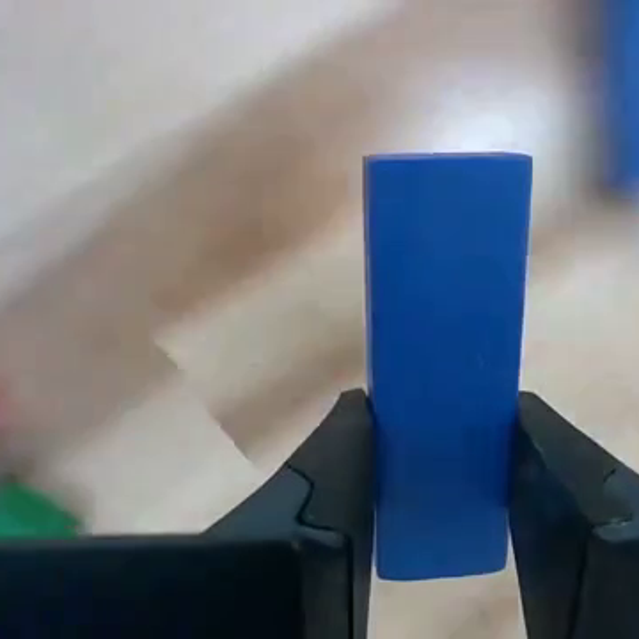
The blue block at (444, 201) is at a depth of 0.08 meters.
The green block at (18, 513) is at a depth of 0.15 meters.
The straight-line distance between the green block at (18, 513) and the blue block at (444, 201) is 0.15 meters.
Taking its longest dimension, the blue block at (444, 201) measures about 0.07 meters.
Side to side, the width of the blue block at (444, 201) is about 0.02 meters.
